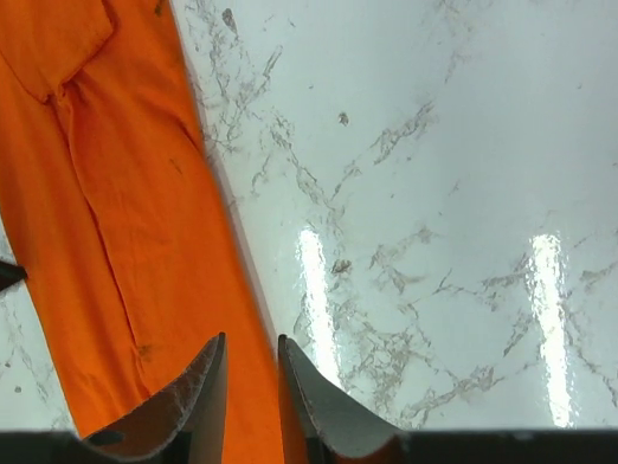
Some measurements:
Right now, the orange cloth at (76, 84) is eleven inches from the gripper tips.
